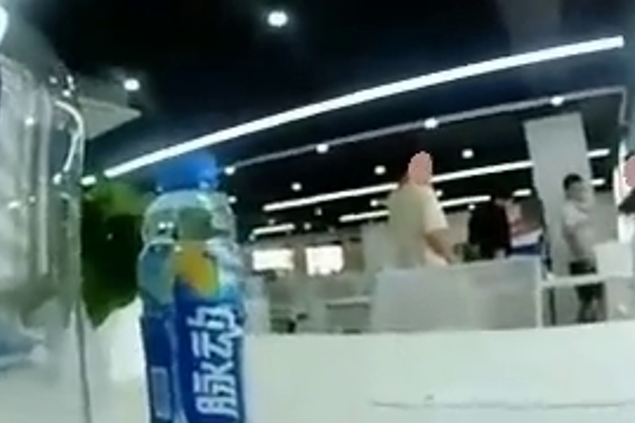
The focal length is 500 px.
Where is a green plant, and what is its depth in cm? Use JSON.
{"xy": [112, 204], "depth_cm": 67.2}
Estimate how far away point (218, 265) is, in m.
0.299
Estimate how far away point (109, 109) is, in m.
3.899
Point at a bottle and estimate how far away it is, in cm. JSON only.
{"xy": [190, 275], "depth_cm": 29.4}
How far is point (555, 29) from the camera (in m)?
3.189
